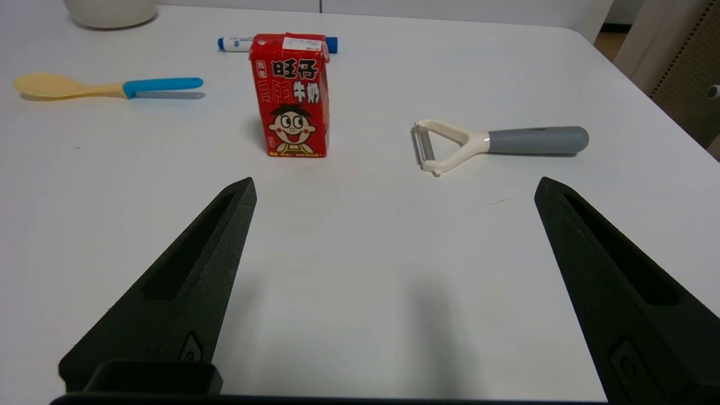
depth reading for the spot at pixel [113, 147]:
32.1 centimeters
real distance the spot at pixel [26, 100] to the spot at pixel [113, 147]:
14.3 centimeters
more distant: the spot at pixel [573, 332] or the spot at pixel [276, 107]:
the spot at pixel [276, 107]
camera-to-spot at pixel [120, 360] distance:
6.5 centimeters
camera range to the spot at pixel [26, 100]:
37.0 centimeters
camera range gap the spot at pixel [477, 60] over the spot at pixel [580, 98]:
6.9 centimeters
